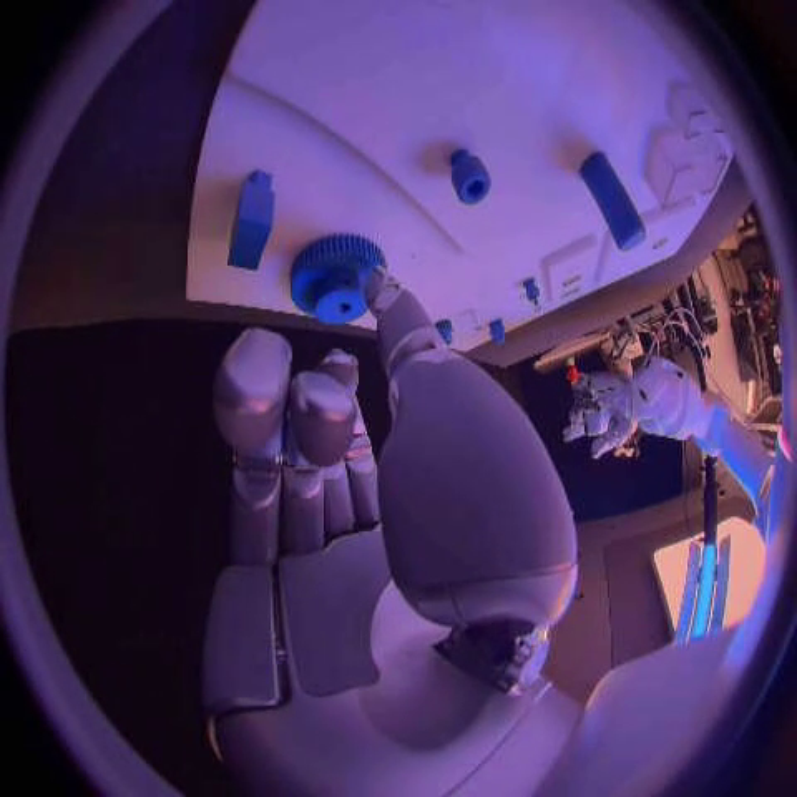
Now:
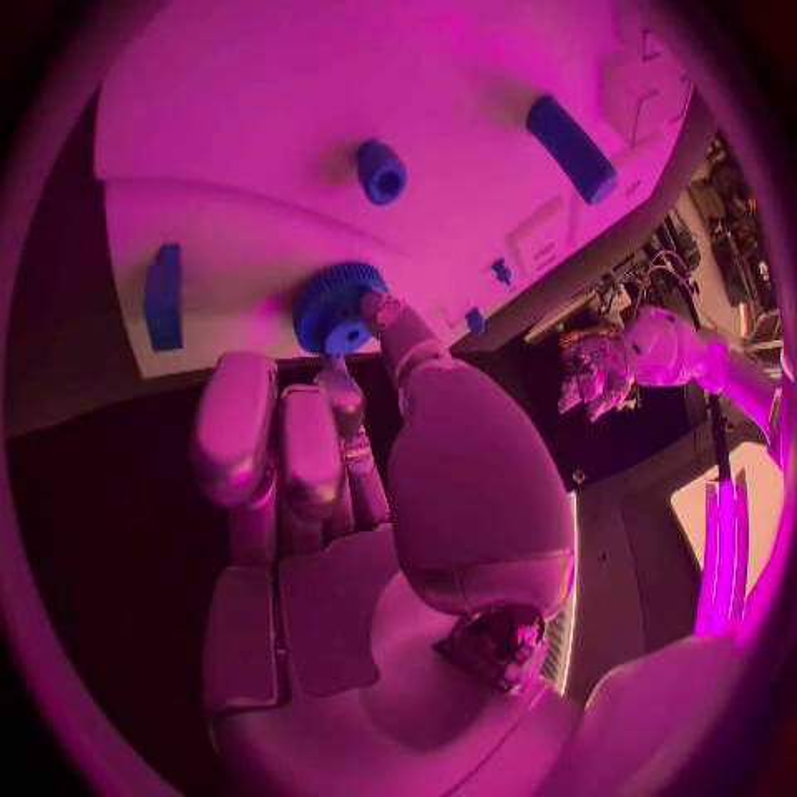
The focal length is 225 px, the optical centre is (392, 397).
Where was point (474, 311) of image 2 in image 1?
[498, 321]
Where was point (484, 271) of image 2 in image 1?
[515, 285]
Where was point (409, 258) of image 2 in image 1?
[458, 255]
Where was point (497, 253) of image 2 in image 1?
[530, 272]
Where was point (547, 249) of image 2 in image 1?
[574, 280]
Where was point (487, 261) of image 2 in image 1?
[520, 277]
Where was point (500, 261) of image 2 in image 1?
[532, 280]
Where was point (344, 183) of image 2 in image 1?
[435, 176]
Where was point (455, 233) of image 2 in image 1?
[502, 244]
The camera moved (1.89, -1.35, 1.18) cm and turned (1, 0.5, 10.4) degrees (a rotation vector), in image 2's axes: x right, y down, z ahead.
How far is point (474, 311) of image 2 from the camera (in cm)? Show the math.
In image 1: (498, 321)
Lens distortion: too large to triangulate
Depth by eye ≈ 26.5 cm
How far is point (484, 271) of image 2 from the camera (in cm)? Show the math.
In image 1: (515, 285)
Lens distortion: too large to triangulate
Depth by eye ≈ 18.6 cm
